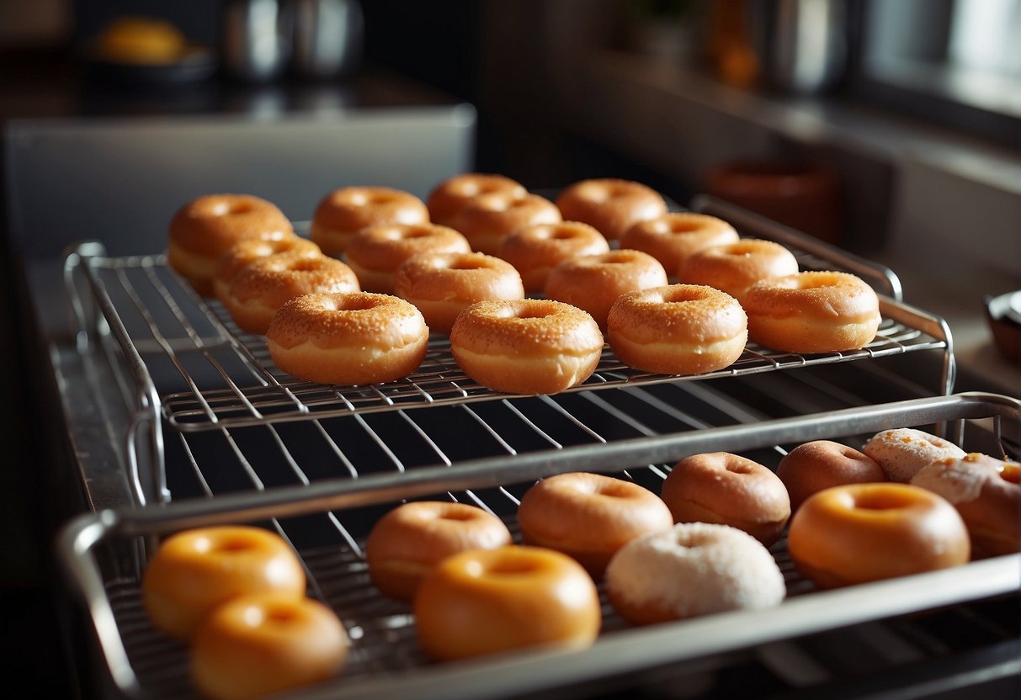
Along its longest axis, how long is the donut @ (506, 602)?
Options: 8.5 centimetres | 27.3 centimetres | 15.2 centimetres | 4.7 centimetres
8.5 centimetres
